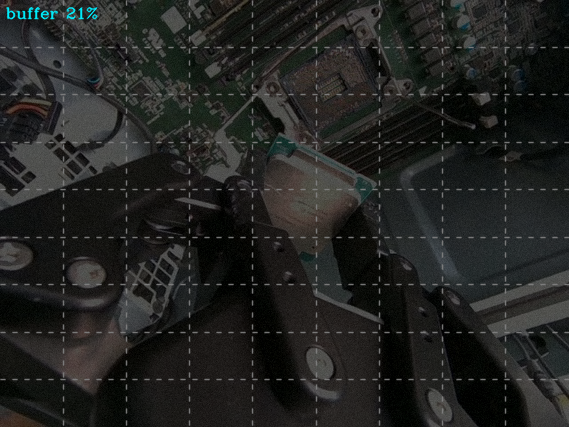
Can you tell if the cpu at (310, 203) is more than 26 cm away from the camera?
No
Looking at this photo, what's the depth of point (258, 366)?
6.6 cm
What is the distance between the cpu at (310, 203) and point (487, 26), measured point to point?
19.4 cm
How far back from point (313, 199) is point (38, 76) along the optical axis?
9.6 cm
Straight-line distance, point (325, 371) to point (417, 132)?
25.0 cm
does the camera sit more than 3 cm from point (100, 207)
Yes
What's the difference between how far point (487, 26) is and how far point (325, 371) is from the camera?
16.8 cm
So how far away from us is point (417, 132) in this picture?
27.5 cm
